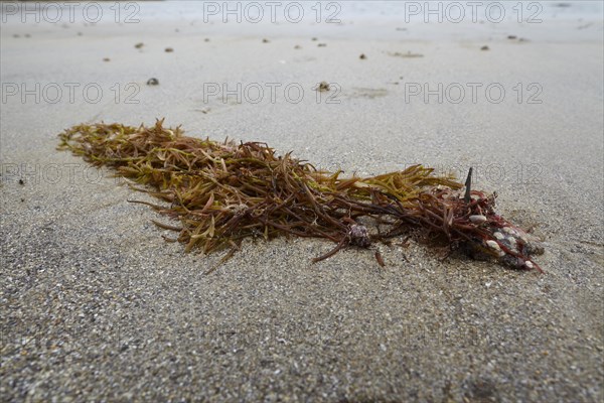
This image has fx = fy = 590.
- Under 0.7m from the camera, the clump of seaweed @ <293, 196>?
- Yes.
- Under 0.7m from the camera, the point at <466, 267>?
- Yes.
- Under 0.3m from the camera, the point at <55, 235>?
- No.
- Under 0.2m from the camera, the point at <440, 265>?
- No.
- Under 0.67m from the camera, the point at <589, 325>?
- Yes.
